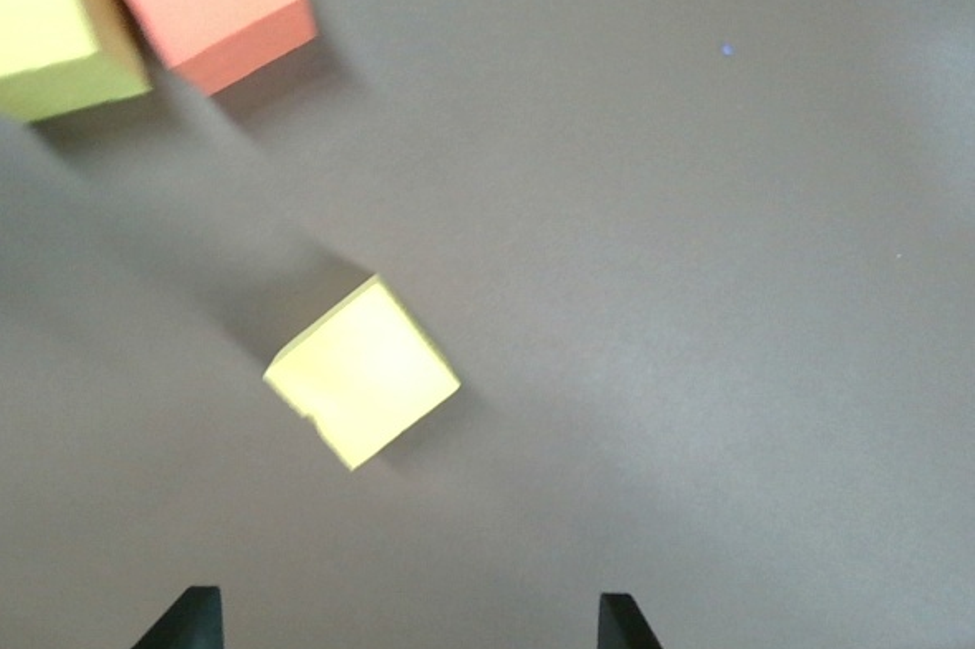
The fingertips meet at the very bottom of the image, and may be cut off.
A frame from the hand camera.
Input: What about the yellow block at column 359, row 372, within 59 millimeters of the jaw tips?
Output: No
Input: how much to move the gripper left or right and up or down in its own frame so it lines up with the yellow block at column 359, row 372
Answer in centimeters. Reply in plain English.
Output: The in-plane displacement from the gripper axis to the yellow block at column 359, row 372 amounts to 3.0 centimeters left and 5.7 centimeters up.
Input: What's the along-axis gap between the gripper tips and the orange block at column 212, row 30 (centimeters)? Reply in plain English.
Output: In the pointing direction, the distance still to close between the jaws and the orange block at column 212, row 30 is 9.4 centimeters.
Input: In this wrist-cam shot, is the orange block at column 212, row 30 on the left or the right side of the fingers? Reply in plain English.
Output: To grasp the orange block at column 212, row 30, the jaws have to slide left.
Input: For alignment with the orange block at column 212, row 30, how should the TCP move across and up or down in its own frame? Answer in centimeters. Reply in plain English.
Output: To line the gripper up with the orange block at column 212, row 30 in its own frame, it should move 8.1 centimeters left and 18.9 centimeters up.
